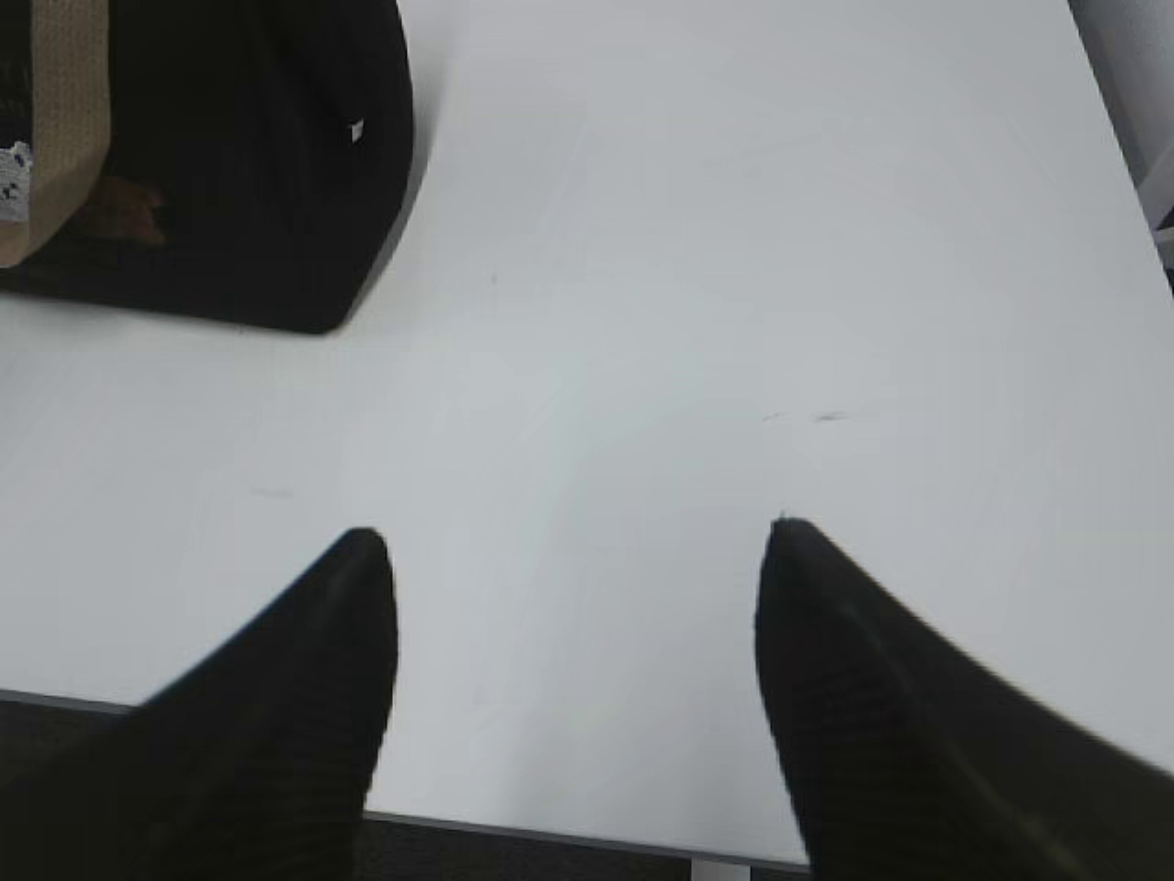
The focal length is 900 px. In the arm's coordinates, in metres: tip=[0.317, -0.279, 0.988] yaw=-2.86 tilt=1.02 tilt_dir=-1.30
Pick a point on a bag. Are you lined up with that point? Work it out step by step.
Bag: pixel (222, 155)
Where the gripper would land if lowered straight down: (557, 849)
Gap right in the image ≈ -0.134 m
Gap up in the image ≈ 0.238 m
Image right, in the arm's axes = (cos(yaw), sin(yaw)) = (cos(-2.86), sin(-2.86)) = (-0.961, -0.278)
Image up, in the arm's axes = (-sin(yaw), cos(yaw)) = (0.278, -0.961)
Move = gap right × image right + gap up × image up = -0.134 × (-0.961, -0.278) + 0.238 × (0.278, -0.961) = (0.195, -0.191) m
Target = tip + move = (0.317, -0.279) + (0.195, -0.191) = (0.512, -0.470) m
Length of the move = √(0.195² + (-0.191)²) = 0.273 m
Lined up (within 0.02 m)? 0.273 ≥ 0.02, so no
